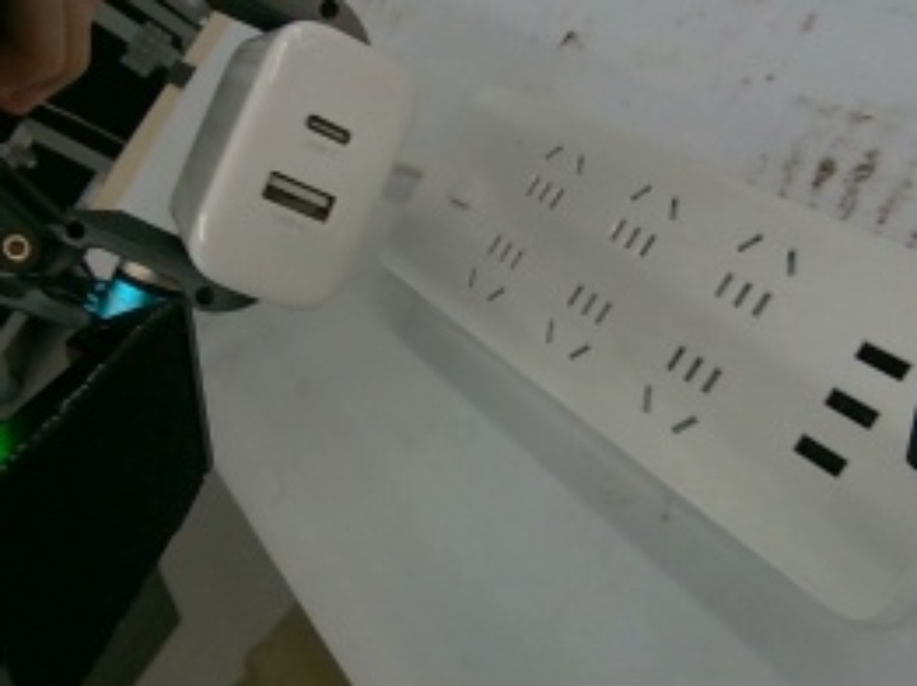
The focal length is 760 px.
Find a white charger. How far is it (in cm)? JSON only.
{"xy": [302, 131], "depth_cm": 13.9}
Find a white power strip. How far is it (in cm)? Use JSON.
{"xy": [715, 320], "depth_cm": 21.5}
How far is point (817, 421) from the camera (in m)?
0.190
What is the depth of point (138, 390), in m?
0.081
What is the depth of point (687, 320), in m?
0.221
